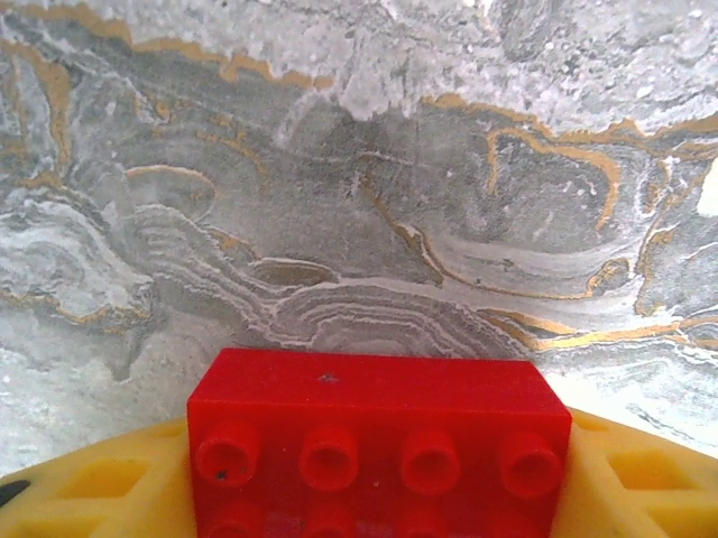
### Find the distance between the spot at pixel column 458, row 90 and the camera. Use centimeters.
8.1

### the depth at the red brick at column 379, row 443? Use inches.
2.9

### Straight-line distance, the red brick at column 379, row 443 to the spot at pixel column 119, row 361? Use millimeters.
56

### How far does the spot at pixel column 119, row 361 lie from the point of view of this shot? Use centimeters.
9.0

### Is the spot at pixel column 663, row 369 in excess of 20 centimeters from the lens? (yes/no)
No.

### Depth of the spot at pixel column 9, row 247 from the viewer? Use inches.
3.3

